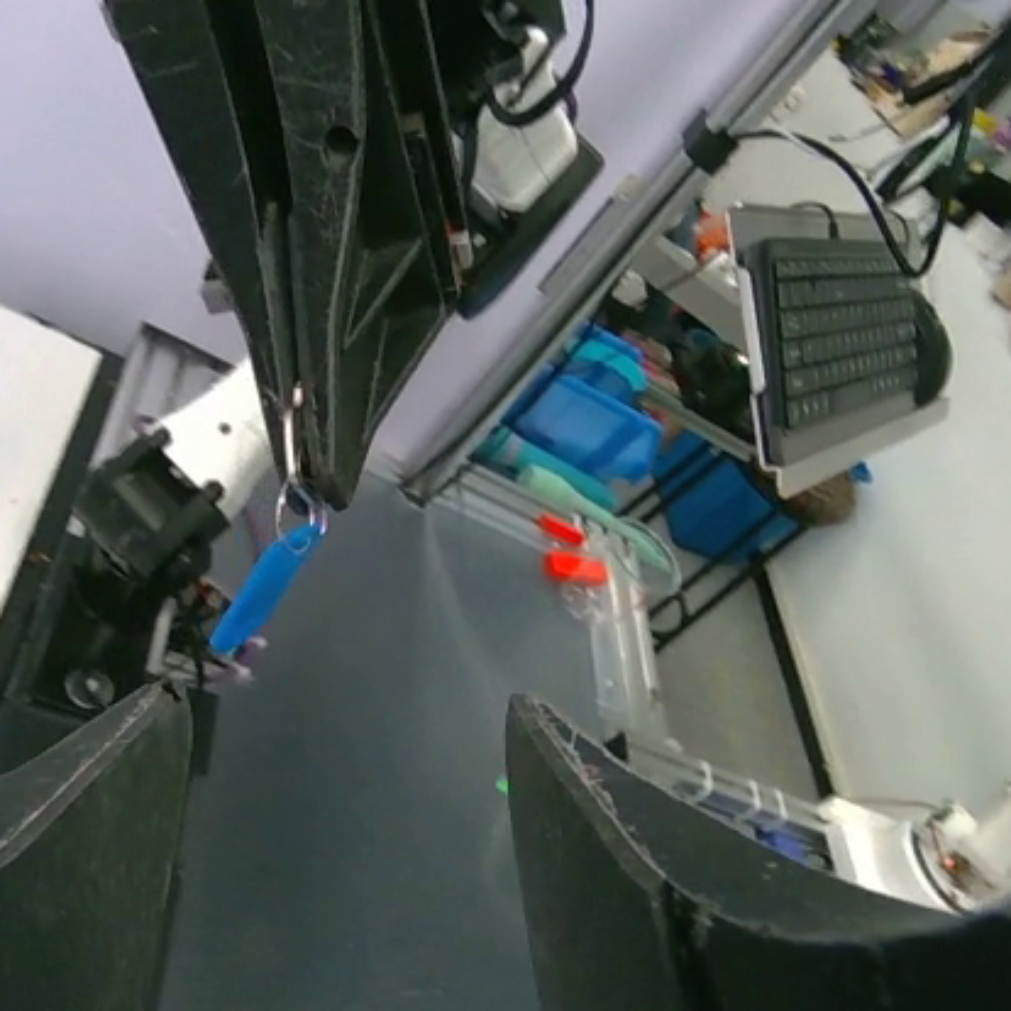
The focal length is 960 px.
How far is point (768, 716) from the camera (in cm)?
249.6
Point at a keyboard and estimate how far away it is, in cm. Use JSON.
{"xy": [831, 299], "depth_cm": 68.0}
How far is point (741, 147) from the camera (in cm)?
67.5
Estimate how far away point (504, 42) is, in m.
0.318
